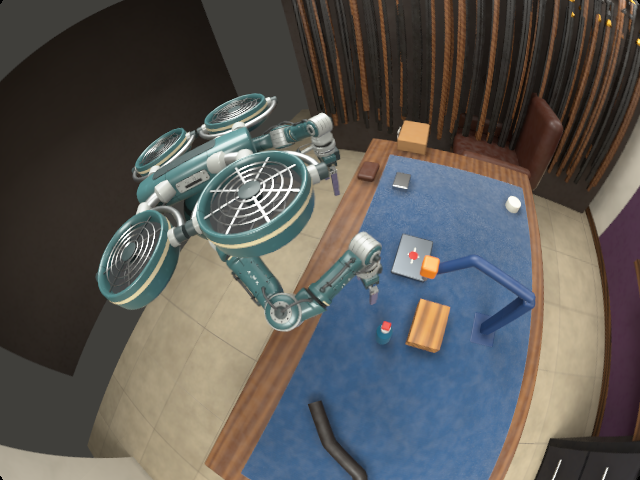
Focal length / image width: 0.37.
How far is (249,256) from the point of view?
410 mm

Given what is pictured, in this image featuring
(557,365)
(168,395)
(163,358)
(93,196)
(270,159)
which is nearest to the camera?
(270,159)

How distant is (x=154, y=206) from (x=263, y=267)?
365 mm

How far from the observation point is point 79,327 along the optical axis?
72.84 inches

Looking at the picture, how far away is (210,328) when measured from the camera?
1864mm

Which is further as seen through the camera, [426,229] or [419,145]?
[419,145]

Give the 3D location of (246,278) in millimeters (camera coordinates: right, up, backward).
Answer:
(-164, -86, -512)

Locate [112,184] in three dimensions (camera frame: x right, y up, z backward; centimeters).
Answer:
(-254.3, 68.0, -210.4)

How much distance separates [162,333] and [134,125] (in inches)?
98.13

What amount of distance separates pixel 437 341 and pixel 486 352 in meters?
0.26

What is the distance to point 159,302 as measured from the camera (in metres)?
2.11

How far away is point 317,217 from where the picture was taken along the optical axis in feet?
7.69

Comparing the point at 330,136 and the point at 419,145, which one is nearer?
the point at 330,136

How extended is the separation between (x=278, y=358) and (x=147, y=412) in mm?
1915

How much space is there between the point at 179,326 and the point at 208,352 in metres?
0.45

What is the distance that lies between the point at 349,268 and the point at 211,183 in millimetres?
346

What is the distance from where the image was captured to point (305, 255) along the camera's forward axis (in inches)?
83.48

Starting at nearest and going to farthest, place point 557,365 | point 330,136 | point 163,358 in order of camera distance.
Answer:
point 330,136, point 557,365, point 163,358

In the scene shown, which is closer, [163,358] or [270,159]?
[270,159]

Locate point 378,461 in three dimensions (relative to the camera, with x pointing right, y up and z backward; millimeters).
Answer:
(215, -812, -593)

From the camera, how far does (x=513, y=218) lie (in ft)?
3.42

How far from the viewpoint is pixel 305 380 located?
83.2 cm

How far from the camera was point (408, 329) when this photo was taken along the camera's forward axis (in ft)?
2.87
